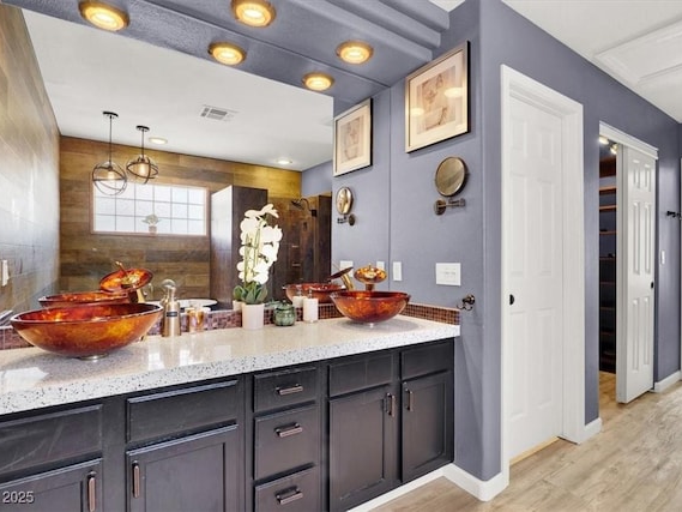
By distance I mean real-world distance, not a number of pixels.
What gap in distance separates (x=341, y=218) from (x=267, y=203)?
671 mm

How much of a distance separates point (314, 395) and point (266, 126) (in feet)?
6.25

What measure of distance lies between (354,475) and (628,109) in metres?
3.52

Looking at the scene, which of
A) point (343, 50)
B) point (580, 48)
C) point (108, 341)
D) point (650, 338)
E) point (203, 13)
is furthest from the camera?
point (650, 338)

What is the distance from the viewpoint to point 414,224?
2341mm

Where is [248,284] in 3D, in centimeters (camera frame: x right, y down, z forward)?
(-49, 15, 201)

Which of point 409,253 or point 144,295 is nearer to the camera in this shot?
point 144,295

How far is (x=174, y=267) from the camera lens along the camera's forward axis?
191 cm

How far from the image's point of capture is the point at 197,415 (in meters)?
1.34

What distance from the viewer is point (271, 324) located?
6.77ft

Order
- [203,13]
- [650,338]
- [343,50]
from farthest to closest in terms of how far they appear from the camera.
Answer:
[650,338]
[343,50]
[203,13]

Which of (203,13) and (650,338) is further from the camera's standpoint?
(650,338)

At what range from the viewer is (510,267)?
2.20 m

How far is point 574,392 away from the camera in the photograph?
8.24 ft

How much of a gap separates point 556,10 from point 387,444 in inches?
100

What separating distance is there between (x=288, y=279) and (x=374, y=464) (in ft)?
3.46

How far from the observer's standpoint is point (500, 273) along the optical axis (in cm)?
204

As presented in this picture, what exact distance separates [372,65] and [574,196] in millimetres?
1594

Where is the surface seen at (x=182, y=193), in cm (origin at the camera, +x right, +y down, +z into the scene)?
(-86, -34, 209)

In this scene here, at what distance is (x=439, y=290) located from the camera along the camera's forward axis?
2.20m

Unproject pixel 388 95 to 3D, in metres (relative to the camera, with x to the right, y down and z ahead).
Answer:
(0.33, -1.08, 2.54)

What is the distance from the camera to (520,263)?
2305mm

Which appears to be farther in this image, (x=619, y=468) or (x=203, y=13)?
(x=619, y=468)
